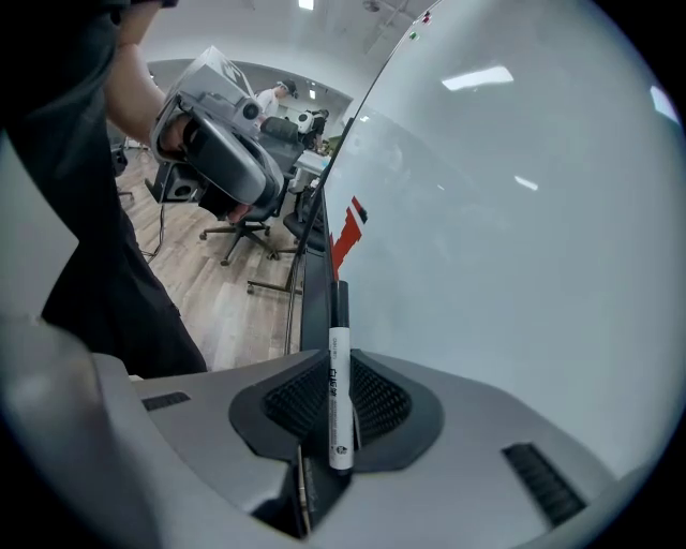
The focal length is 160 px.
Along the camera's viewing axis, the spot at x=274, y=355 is eight hundred fifteen millimetres out.
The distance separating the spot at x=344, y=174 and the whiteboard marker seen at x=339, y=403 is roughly four hundred sixty-five millimetres.
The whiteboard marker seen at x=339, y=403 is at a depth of one hundred one millimetres.
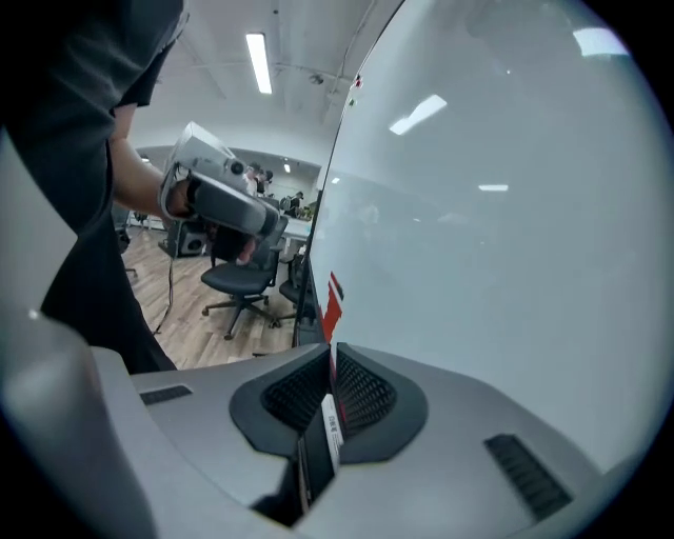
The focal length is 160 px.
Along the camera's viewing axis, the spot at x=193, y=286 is one thousand four hundred thirty-seven millimetres out.
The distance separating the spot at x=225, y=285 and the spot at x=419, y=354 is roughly one thousand two hundred forty-seven millimetres.
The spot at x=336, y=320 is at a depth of two hundred fifty-one millimetres.
